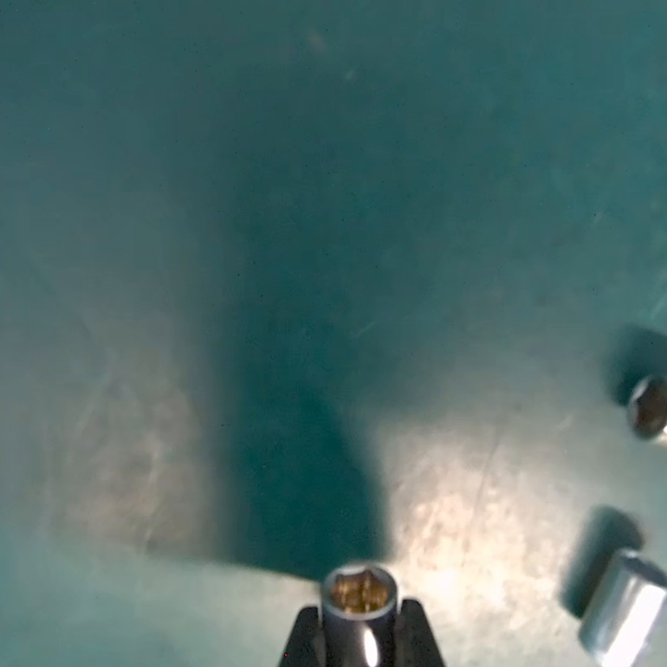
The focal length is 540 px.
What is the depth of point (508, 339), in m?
0.094
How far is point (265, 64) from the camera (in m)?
0.081
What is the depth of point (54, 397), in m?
0.092
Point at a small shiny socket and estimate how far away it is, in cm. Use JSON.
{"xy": [633, 592], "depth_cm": 10.1}
